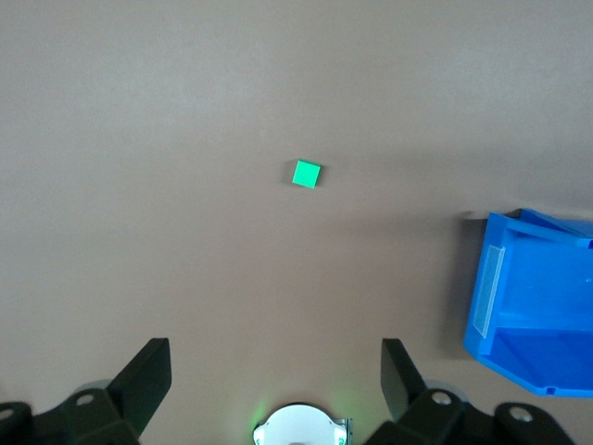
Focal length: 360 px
direction to move the green cube located at (307, 174) to reach the empty blue bin located at (533, 297), left or right: right
In this shot, the vertical image direction of the green cube located at (307, 174) with respect to the empty blue bin located at (533, 297) is up.
